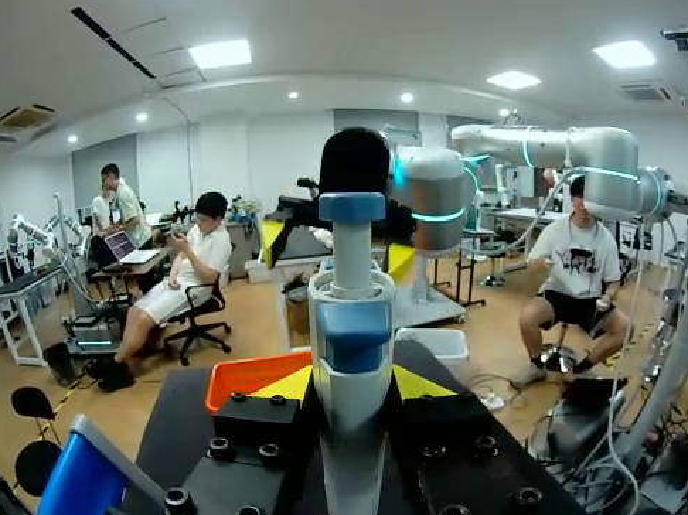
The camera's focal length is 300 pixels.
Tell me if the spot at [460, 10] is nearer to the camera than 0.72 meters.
no
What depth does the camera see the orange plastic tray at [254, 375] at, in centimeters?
58.7 centimeters
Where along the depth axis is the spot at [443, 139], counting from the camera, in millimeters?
5661 millimeters
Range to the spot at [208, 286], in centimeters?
200.3 centimeters
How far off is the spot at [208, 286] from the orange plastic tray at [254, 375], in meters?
1.617 meters
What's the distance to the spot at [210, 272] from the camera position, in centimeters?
196.1 centimeters
